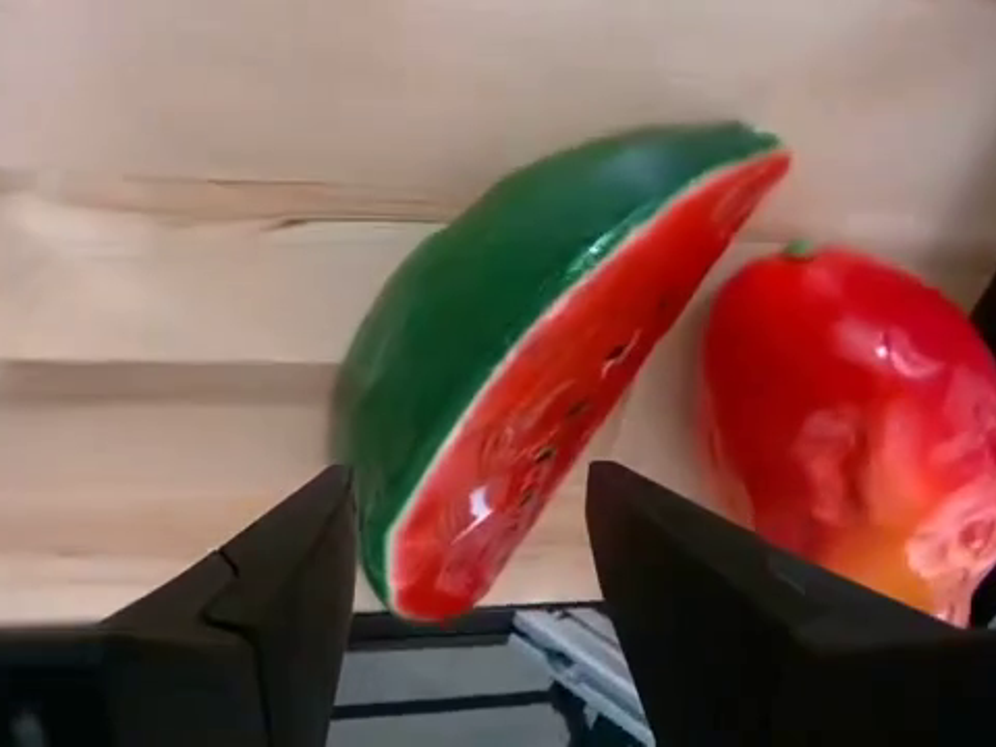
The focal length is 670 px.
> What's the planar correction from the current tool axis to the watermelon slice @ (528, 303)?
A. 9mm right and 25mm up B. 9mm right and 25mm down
A.
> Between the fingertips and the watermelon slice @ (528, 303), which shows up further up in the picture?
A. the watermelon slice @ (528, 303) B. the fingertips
A.
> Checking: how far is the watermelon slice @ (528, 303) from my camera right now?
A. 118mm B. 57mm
A.
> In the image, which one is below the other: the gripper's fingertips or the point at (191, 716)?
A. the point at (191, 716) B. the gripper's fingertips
A.
